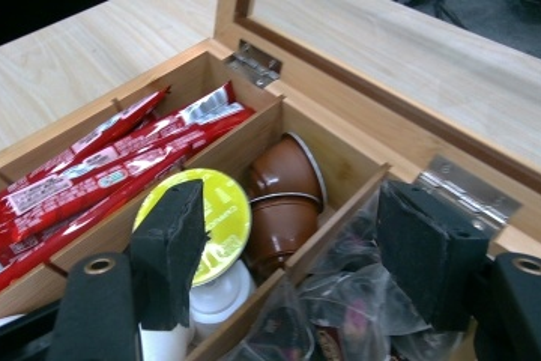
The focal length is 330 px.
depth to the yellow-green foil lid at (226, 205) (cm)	14.1
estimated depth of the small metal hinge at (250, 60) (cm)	20.5
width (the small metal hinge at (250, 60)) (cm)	1.8
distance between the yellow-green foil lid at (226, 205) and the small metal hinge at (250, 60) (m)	0.108
